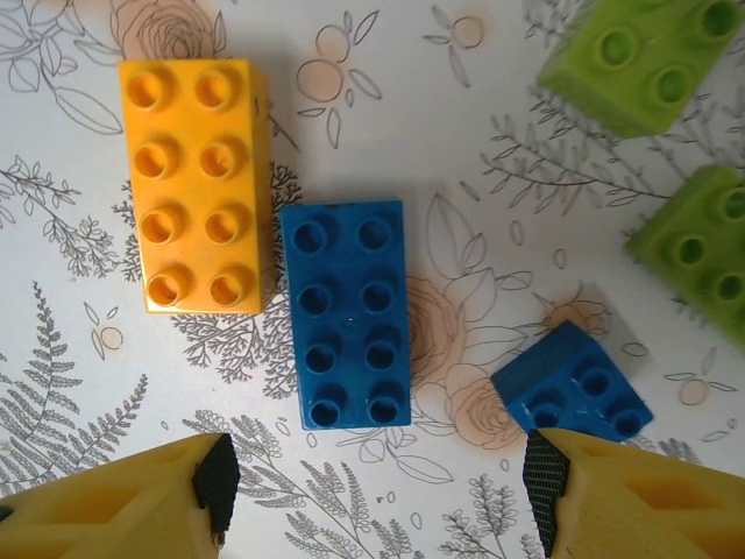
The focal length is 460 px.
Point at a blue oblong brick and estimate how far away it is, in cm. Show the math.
Pixel: (347, 312)
Edge pixels: (341, 203), (353, 428)
Size in the image = √((353 − 341)² + (428 − 203)²) = 225 px
Physical size ≈ 6.3 cm
Distance from the camera = focal length × physical size ÷ size in the image = 460 × 6.3 ÷ 225 = 12.9 cm
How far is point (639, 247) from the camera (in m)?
0.130
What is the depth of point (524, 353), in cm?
14.3
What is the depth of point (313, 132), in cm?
12.9
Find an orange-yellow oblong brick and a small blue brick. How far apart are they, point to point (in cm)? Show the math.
Orange-yellow oblong brick: at (192, 186), depth ≈ 11.3 cm
Small blue brick: at (573, 390), depth ≈ 12.5 cm
Offset in the image plane ≈ 11.4 cm
Depth offset = 12.5 − 11.3 = 1.2 cm
Total distance = √(offset in the image plane² + depth offset²) = √(11.4² + 1.2²) = 11.5 cm
